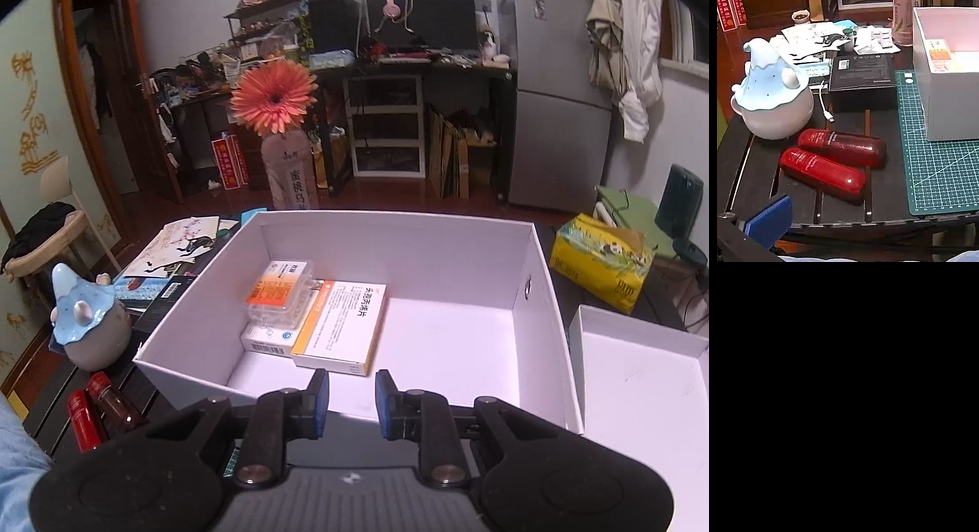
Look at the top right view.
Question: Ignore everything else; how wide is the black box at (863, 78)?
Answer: 10.1 centimeters

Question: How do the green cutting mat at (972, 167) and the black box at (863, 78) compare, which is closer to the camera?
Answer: The green cutting mat

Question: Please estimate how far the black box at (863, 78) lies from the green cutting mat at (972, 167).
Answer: 21.2 centimeters

